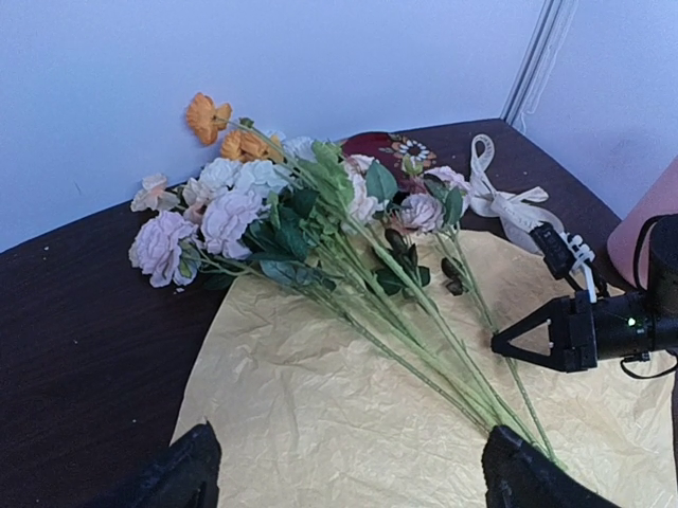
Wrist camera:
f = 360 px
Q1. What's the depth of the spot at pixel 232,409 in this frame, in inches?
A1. about 10.7 in

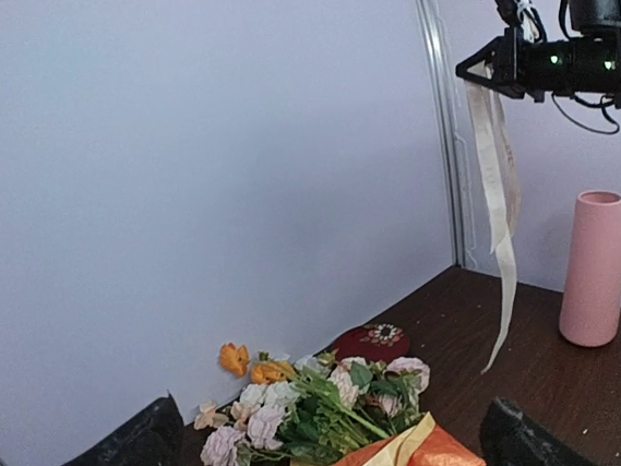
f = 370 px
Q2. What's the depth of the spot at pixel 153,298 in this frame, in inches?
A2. about 21.9 in

